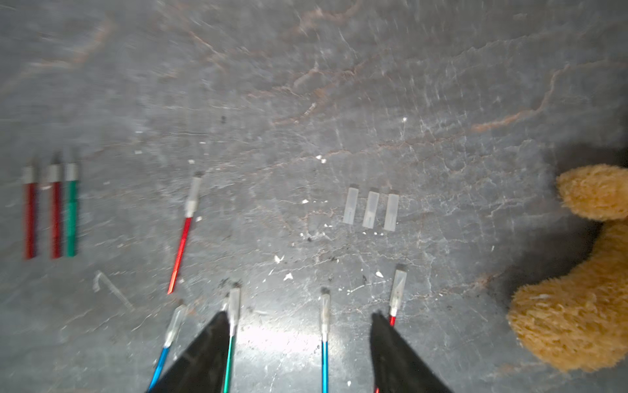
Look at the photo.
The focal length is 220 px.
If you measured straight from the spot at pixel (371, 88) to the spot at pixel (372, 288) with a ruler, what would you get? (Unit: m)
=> 0.23m.
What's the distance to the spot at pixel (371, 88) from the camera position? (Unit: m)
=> 0.27m.
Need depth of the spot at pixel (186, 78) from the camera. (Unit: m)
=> 0.28m.
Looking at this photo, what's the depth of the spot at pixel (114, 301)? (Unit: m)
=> 0.29m.
